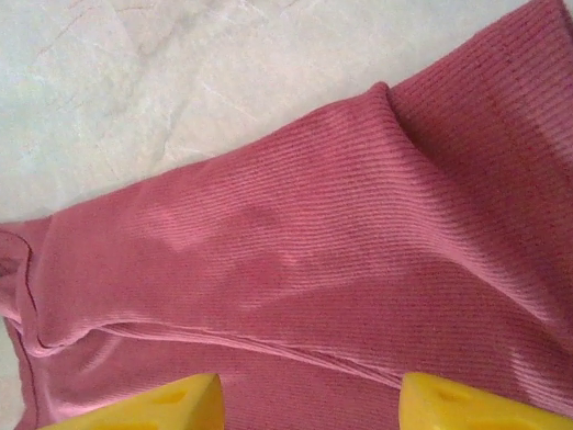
the depth at point x=9, y=184 in cm? Leave out the unit.
31.0
the depth at point x=550, y=419 in cm? Leave out the unit.
6.5
the depth at point x=121, y=247 in cm? Leave out the unit.
21.6
the depth at point x=519, y=227 in cm? Leave out the unit.
10.5
the depth at point x=503, y=71 in cm? Leave out the unit.
10.0
the depth at point x=269, y=242 in cm? Leave out the unit.
15.7
Under 30 centimetres from the camera, point x=337, y=139?
Yes.
